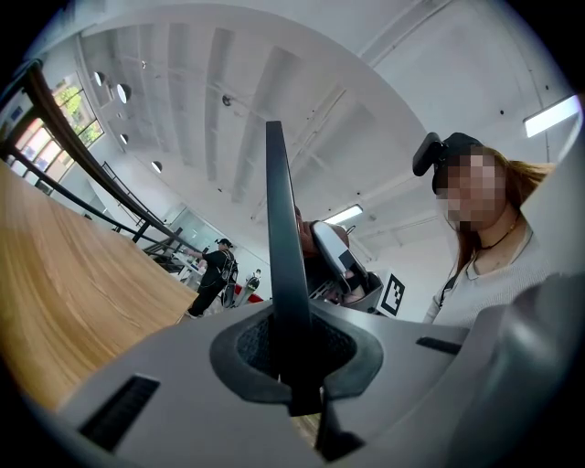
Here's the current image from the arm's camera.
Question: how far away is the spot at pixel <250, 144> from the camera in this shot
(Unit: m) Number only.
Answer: 3.17

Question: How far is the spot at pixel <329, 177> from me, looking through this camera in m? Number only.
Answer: 2.84

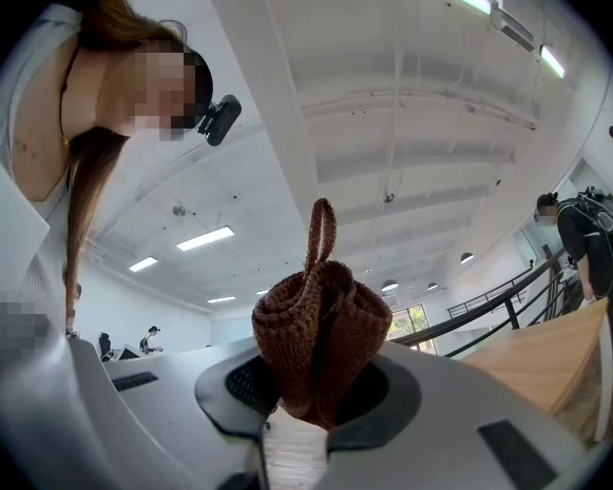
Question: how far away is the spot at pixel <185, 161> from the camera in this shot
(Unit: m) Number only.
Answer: 2.09

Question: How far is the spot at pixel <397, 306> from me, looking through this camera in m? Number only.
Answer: 7.88

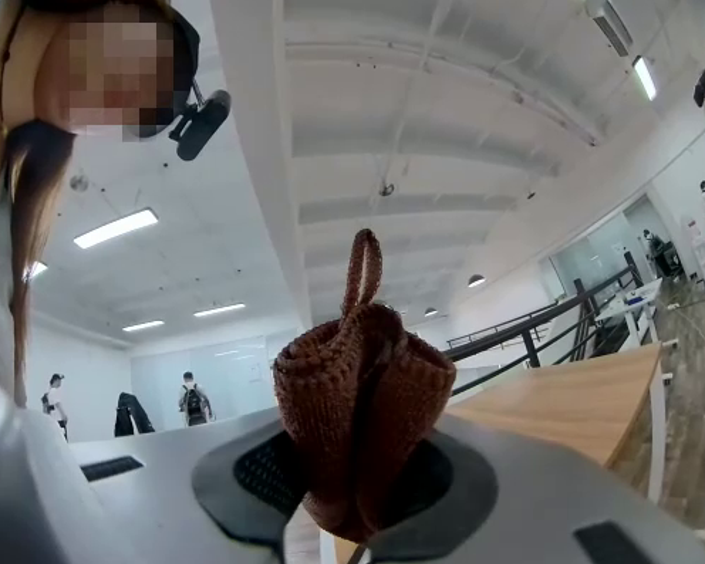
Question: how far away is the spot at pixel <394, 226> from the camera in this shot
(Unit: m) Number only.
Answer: 4.92

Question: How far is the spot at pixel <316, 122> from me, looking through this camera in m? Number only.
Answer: 2.28

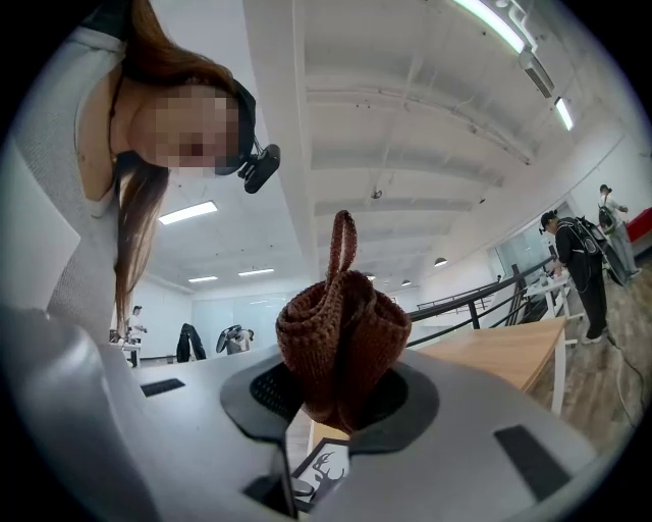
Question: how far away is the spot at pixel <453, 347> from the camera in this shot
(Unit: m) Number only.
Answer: 0.80

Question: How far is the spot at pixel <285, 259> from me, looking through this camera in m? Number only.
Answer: 6.30

